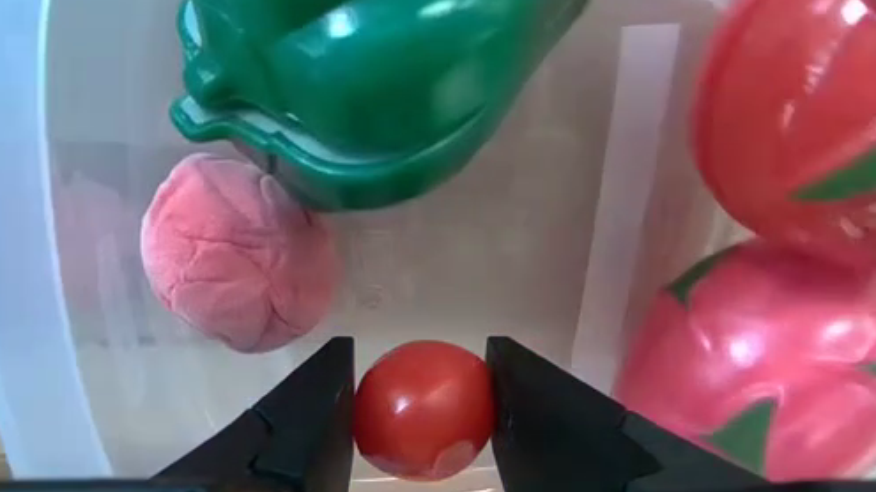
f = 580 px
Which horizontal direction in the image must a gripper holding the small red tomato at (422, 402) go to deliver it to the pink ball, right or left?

left

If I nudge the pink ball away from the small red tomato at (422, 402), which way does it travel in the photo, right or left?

left

